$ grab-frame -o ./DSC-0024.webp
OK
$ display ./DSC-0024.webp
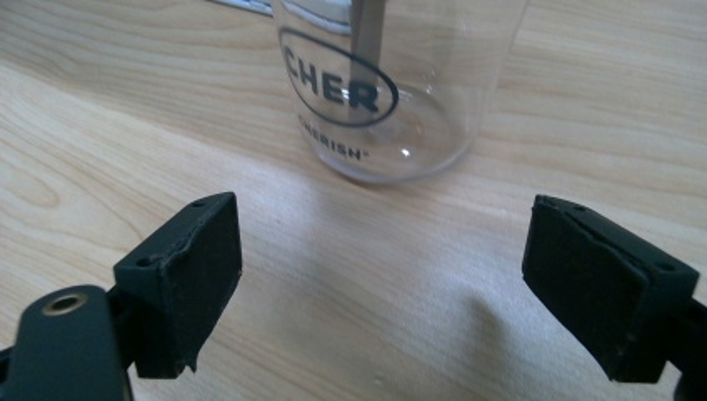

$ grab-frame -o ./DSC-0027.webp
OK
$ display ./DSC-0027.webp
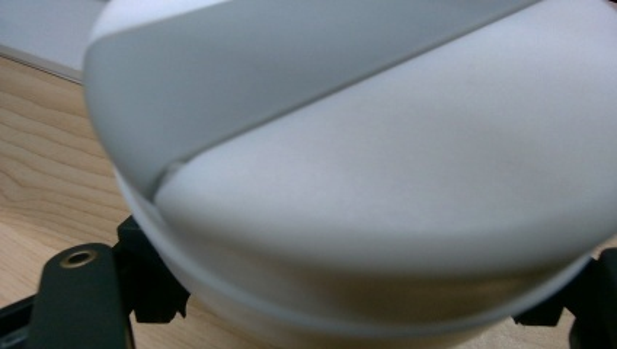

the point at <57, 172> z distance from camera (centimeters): 17.0
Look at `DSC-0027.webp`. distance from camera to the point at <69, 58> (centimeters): 20.5
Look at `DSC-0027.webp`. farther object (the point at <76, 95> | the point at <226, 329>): point at <76, 95>
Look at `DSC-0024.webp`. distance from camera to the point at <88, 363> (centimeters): 4.8
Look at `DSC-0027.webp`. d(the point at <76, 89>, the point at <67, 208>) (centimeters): 9.9
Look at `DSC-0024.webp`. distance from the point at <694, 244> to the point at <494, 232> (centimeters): 6.8
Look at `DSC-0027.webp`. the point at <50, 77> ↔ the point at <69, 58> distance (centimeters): 2.7
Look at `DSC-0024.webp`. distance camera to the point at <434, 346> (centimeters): 10.9
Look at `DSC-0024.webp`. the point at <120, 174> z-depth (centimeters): 14.7
